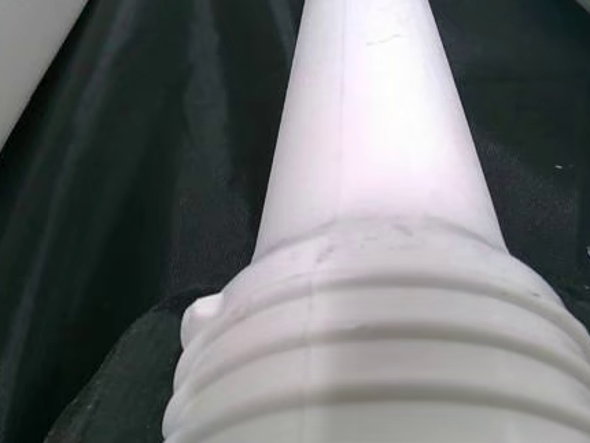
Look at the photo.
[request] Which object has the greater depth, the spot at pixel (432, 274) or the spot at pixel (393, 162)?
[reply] spot at pixel (393, 162)
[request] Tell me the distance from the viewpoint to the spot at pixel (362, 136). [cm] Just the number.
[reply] 8.9
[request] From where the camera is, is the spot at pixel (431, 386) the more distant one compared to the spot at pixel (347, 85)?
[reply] no
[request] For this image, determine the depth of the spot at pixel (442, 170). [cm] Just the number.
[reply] 8.4
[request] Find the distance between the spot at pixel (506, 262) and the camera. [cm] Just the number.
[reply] 6.5
